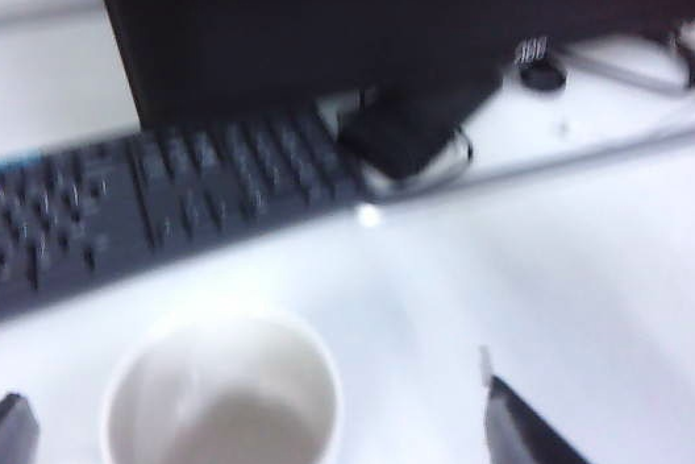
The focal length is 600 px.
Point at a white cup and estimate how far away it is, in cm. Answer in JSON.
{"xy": [221, 407], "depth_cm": 28.2}
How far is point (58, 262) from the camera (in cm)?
37.0
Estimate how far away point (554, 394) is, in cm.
33.5
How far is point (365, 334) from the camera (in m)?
0.36
